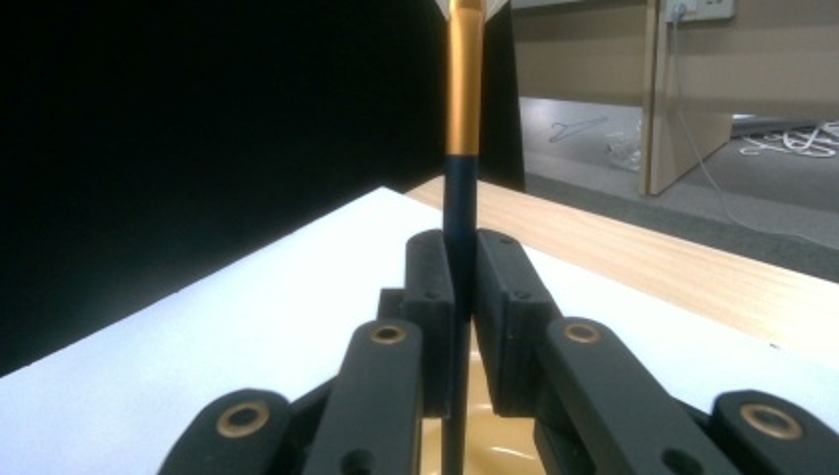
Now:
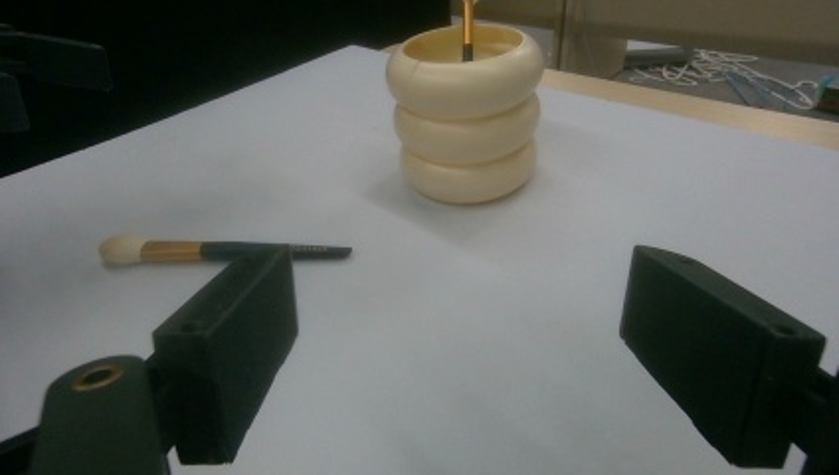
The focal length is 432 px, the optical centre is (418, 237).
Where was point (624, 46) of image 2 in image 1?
[730, 119]
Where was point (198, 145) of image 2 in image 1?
[133, 377]
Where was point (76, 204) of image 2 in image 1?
out of view
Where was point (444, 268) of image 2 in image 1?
out of view
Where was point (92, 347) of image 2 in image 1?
out of view
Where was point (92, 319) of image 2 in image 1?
out of view
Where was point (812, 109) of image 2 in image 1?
out of view
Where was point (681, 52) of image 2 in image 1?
[808, 116]
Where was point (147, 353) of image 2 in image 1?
out of view
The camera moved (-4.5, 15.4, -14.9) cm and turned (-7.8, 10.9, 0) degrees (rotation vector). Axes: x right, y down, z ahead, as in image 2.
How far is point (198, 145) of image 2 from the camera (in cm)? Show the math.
Same point in image 1: (133, 377)
Lens distortion: small
Corrected for the turn = (133, 377) rotated by (7.8, -10.9, 0) degrees = (11, 331)
Parallax in x = 11 - 198 = -187 px
Pixels from centre = 11 - 418 = -407 px
Depth = (focal length * move right - pixels from centre * move ahead) / parallax = (432 * (-4.5) - (-407) * (-14.9)) / (-187) = (-1944 - 6064.3) / (-187) = -8008.3 / (-187) = 42.8 cm
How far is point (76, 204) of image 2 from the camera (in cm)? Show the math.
Same point in image 1: out of view, so can't triangulate
Depth by eye: about 36.2 cm
